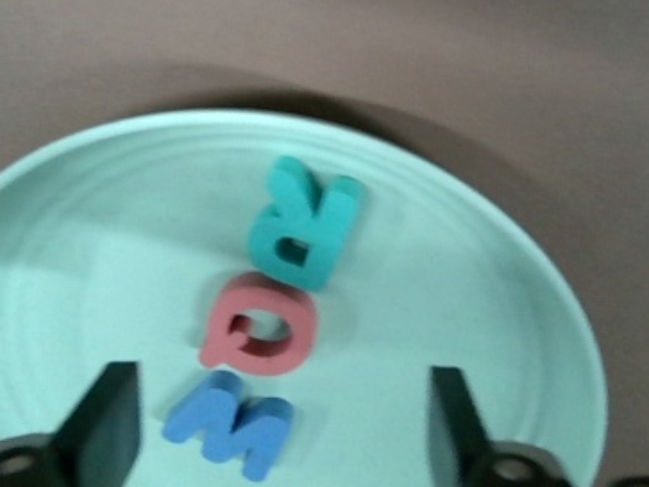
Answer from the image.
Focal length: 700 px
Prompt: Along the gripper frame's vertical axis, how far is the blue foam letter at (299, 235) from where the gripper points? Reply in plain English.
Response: Shift 1.5 inches up to line up.

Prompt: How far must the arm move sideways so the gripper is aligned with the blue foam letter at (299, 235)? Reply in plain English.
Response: It comes to 0.1 inches to the right.

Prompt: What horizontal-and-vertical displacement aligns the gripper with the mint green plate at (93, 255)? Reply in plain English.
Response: 2.3 inches to the left and 1.1 inches up in the end effector's frame.

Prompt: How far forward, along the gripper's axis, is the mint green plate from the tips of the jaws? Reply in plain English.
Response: 1.8 inches more.

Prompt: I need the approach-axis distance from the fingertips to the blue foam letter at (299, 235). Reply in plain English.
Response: About 1.2 inches.

